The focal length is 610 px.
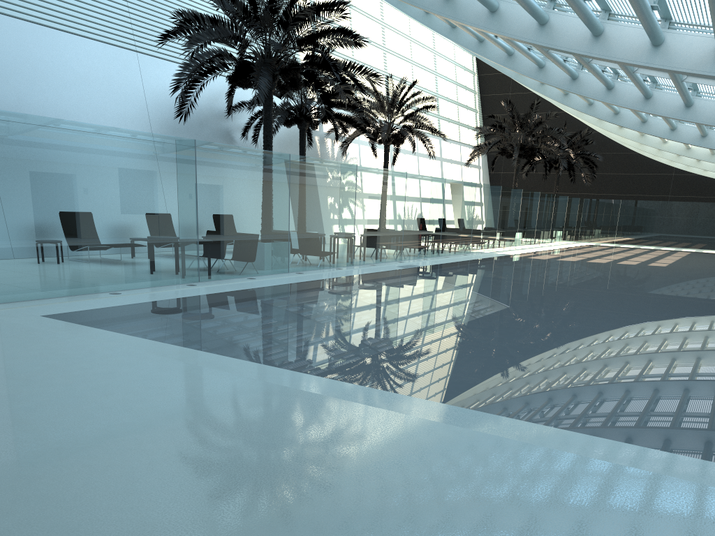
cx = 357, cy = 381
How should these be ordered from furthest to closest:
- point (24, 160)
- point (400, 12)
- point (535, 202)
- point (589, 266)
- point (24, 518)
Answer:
1. point (400, 12)
2. point (535, 202)
3. point (589, 266)
4. point (24, 160)
5. point (24, 518)

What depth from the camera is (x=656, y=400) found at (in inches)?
225

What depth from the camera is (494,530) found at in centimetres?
315

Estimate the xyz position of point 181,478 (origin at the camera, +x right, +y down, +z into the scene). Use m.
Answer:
(-1.03, 0.57, 3.58)

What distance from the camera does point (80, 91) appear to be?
1639 cm

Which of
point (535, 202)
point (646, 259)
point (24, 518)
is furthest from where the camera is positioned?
point (535, 202)

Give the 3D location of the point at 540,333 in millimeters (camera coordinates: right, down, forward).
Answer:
(2603, -684, 8678)

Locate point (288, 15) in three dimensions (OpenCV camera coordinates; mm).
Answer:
(-1452, -7735, 12852)

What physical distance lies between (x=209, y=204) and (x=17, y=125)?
12.5 feet

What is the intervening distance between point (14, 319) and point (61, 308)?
952 millimetres

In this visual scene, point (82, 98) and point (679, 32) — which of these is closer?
point (679, 32)

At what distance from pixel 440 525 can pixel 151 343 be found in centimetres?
493

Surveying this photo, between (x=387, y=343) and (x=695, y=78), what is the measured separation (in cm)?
943

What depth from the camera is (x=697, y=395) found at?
5.93 metres

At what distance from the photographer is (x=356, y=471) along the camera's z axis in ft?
12.4

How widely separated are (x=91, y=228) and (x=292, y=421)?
7.05 metres

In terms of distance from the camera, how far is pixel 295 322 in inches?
342

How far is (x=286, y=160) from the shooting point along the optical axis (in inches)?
535

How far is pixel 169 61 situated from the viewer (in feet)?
62.4

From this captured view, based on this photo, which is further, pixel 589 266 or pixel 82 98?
pixel 589 266

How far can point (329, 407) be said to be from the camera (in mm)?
4959

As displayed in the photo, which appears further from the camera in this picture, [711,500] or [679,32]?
[679,32]

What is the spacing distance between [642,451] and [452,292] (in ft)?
28.1
